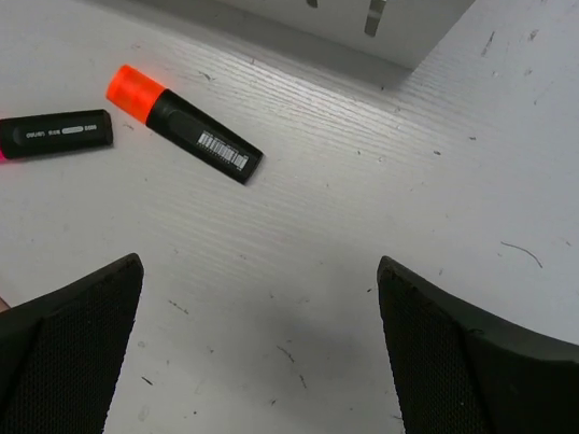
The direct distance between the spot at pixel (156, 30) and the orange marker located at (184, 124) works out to 0.067 meters.
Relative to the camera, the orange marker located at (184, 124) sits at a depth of 0.258 meters.
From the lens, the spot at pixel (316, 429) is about 0.287 meters away.
